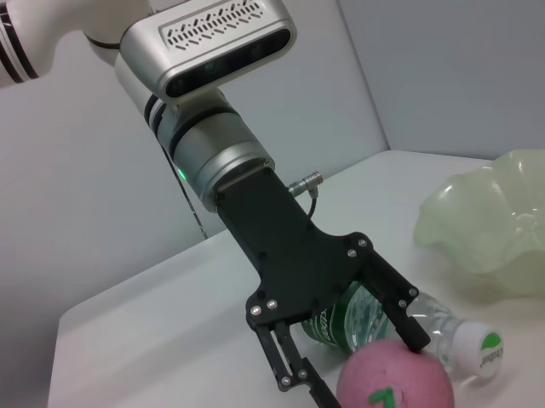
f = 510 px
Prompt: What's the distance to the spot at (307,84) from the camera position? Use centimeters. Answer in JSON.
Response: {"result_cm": 85.3}

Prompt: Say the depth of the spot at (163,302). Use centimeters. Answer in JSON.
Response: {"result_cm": 65.8}

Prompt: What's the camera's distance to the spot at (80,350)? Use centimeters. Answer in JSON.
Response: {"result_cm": 62.2}

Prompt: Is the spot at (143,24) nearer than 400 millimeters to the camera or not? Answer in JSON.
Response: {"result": true}

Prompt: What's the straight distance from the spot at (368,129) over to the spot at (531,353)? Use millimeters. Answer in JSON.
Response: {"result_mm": 596}

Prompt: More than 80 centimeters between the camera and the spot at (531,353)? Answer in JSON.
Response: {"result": false}

